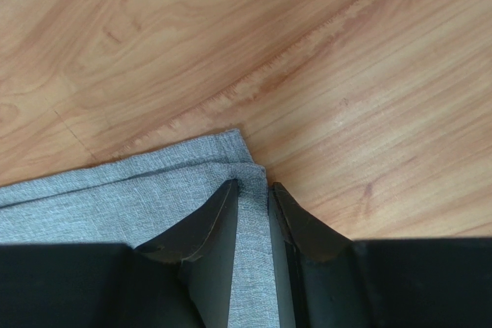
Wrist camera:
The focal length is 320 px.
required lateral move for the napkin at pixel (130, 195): left
